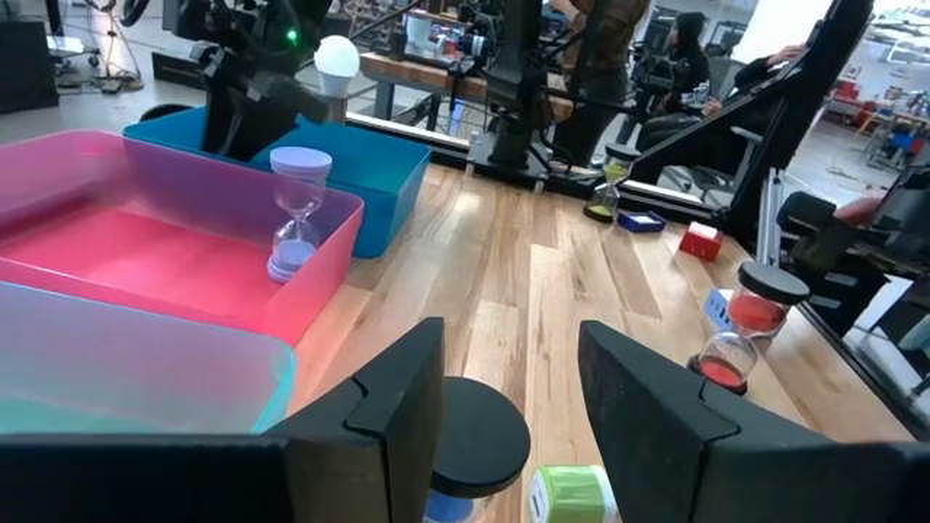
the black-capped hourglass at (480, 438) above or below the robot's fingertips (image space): Below
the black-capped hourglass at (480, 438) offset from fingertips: Left: 6 mm / down: 51 mm / forward: 31 mm
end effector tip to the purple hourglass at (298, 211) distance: 301 mm
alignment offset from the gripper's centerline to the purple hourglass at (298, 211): Left: 144 mm / down: 29 mm
